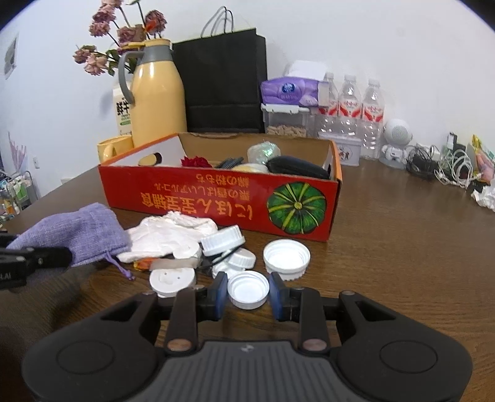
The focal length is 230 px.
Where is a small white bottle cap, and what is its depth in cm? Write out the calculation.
Position in the image: (247, 293)
Edge pixels: (248, 270), (248, 310)
Apparent span = 310 − 270 = 40 px
Actual span ≈ 3.0 cm
Depth = focal length × actual span ÷ apparent span = 230 × 3.0 ÷ 40 = 17.2 cm
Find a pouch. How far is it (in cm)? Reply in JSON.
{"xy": [77, 235], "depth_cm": 17.3}
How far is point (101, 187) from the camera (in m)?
0.412
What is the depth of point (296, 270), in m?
0.188
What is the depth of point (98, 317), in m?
0.063
